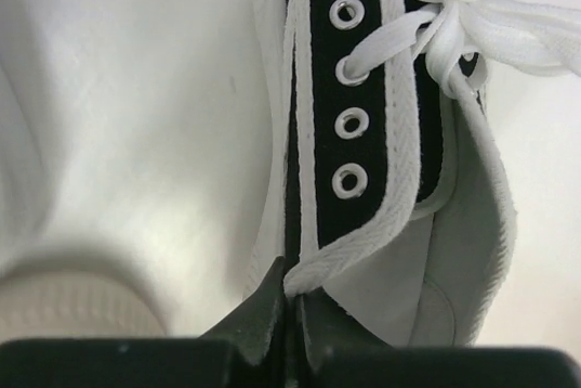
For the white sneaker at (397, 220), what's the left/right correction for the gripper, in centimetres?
Estimate: 2.8 centimeters right.

